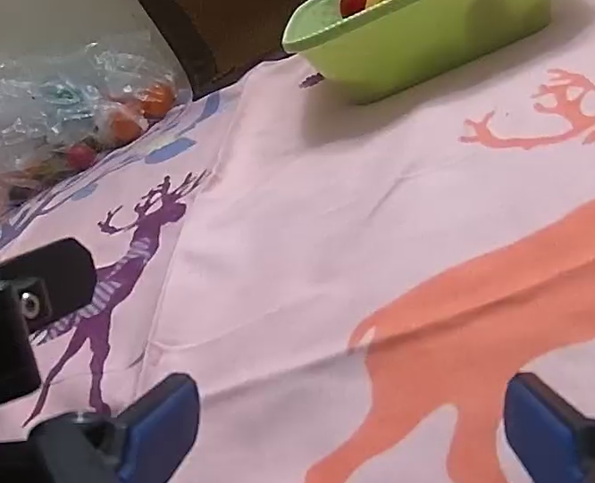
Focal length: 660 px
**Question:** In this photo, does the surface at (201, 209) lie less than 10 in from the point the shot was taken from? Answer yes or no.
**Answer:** No.

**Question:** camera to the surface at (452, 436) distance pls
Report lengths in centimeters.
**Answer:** 17.4 cm.

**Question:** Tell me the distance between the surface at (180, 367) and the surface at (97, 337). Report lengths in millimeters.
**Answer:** 83 mm.

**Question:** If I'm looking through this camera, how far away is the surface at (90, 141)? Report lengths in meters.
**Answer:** 0.671 m.

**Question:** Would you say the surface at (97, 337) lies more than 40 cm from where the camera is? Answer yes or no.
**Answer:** No.

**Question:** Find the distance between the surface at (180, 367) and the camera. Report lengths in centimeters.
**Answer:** 25.2 cm.

